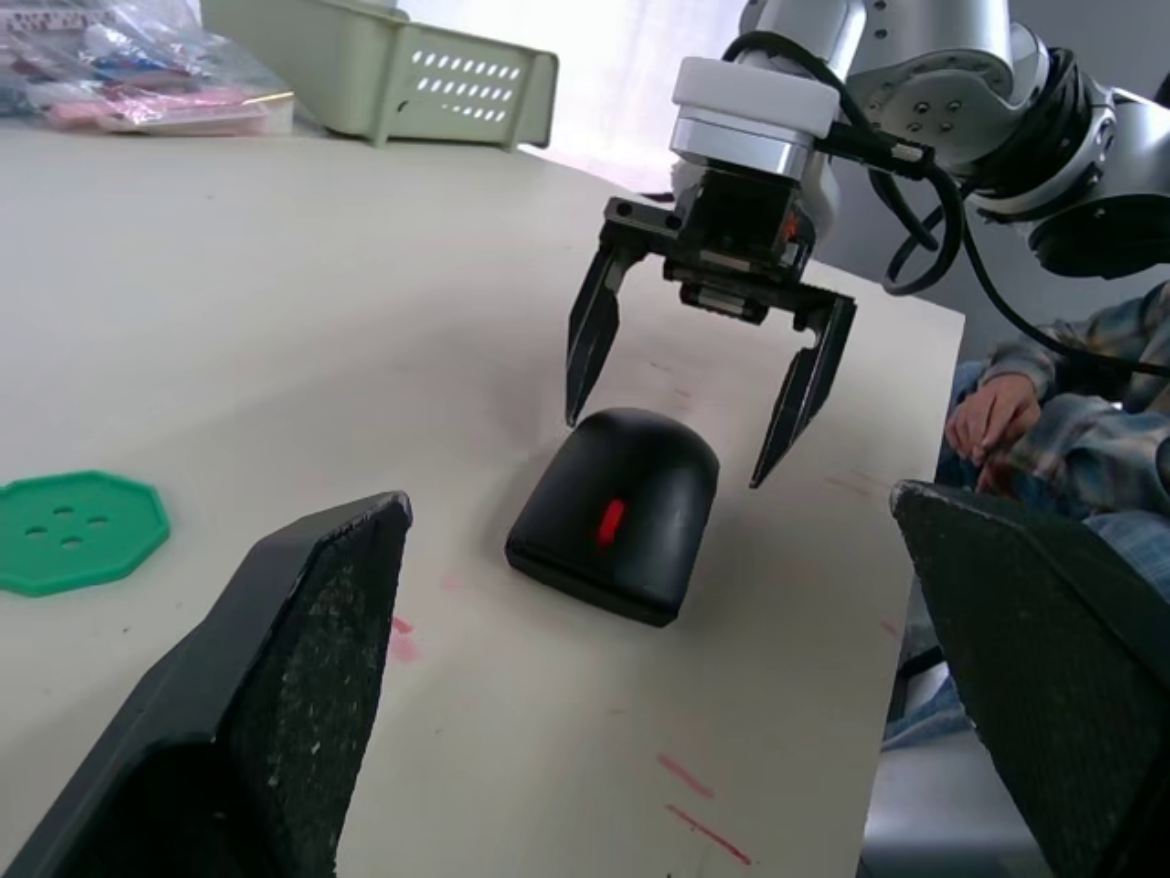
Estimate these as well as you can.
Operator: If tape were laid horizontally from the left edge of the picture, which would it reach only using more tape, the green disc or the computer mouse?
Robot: The computer mouse.
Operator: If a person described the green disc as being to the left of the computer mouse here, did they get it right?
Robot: Yes.
